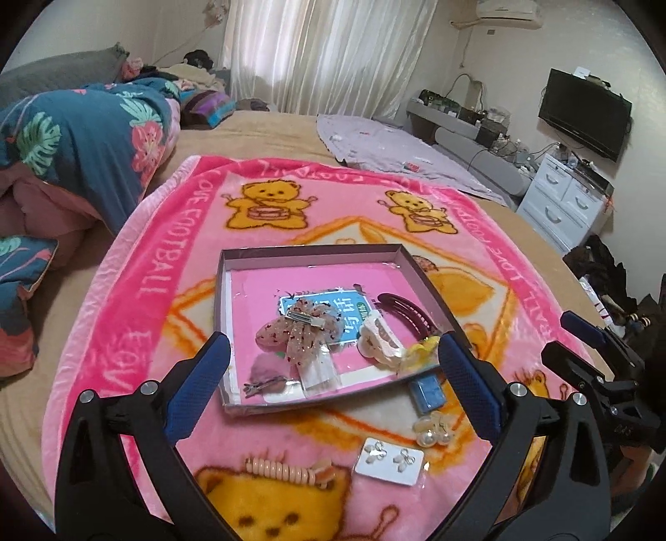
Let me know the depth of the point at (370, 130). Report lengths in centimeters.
136.2 cm.
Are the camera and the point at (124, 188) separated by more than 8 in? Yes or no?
Yes.
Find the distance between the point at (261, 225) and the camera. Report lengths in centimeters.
46.5 cm.
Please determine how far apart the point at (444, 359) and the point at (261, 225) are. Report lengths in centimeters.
42.4 cm.
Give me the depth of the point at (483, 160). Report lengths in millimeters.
1673 mm.
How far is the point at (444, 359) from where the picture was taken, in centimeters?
10.1 cm.
